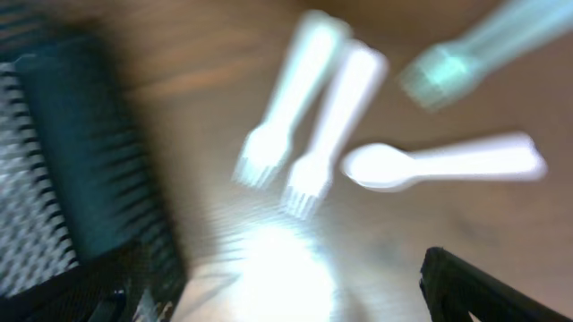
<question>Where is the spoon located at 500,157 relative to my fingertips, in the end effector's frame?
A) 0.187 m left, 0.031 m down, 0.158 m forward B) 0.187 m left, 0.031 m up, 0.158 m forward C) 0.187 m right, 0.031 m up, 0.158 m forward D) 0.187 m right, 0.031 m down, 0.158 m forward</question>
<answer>D</answer>
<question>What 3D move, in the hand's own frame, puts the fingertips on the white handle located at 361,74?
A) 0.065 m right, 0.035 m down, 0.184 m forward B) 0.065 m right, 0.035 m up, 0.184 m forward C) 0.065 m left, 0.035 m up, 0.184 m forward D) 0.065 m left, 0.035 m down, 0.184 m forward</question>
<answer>B</answer>
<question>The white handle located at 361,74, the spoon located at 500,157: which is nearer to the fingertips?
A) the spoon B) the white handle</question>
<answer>B</answer>
